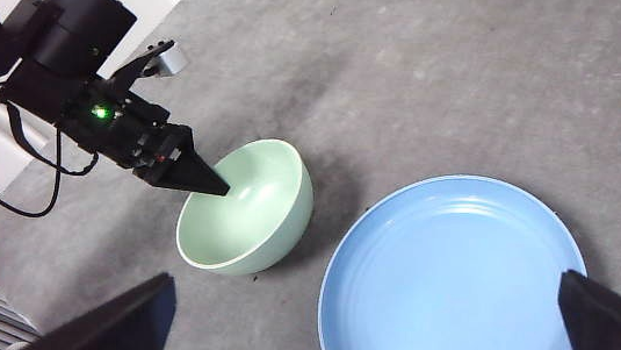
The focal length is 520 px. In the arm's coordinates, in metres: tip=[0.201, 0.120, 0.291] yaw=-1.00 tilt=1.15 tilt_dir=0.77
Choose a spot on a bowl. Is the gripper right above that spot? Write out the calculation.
Bowl: pixel (244, 209)
Spot straight below the gripper: below the picture
Offset right in the picture ~ -0.235 m
Offset up in the picture ~ 0.253 m
Picture right, in the arm's axes = (cos(yaw), sin(yaw)) = (cos(-1.00), sin(-1.00)) = (0.540, -0.841)
Picture up, in the arm's axes = (-sin(yaw), cos(yaw)) = (0.841, 0.540)
Move = offset right * picture right + offset up * picture up = -0.235 * (0.540, -0.841) + 0.253 * (0.841, 0.540) = (0.086, 0.334) m
New position = tip + move = (0.201, 0.120) + (0.086, 0.334) = (0.287, 0.454) m
Length of the move = sqrt(0.086**2 + 0.334**2) = 0.345 m
Lined up (within 0.02 m)? 0.345 >= 0.02, so no
